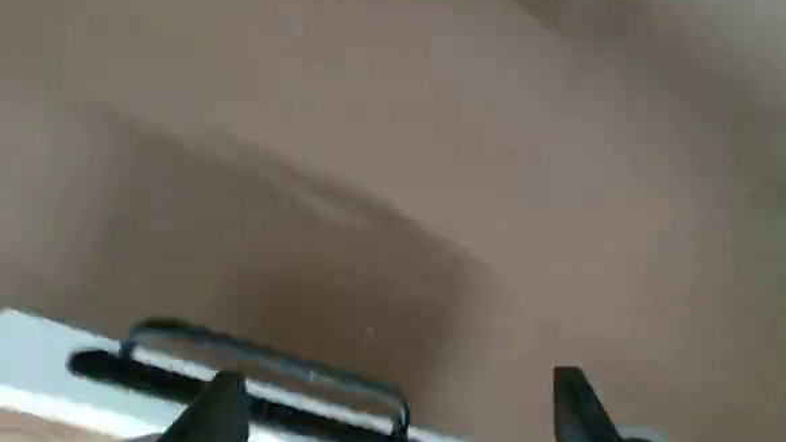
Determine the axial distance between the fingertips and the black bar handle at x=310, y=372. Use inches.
6.3 in.
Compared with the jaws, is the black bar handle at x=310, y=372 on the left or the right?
Left.
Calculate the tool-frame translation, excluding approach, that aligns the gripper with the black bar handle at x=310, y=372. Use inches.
Left by 2.7 in, down by 3.1 in.
